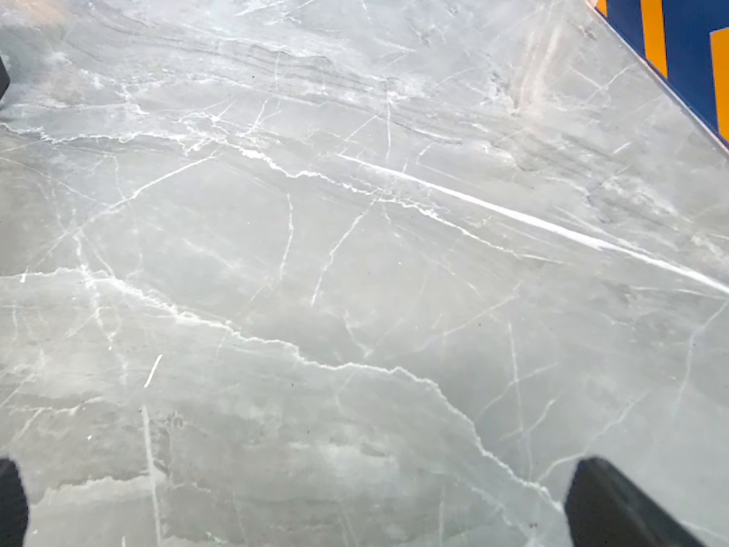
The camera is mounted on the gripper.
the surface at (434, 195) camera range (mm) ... 254
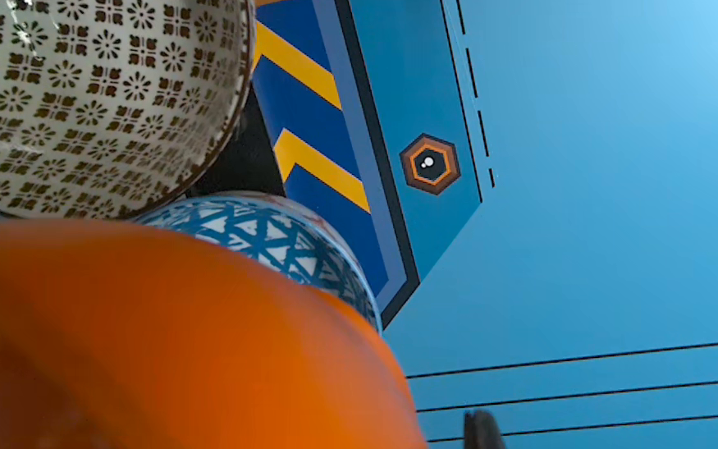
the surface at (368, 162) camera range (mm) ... 430
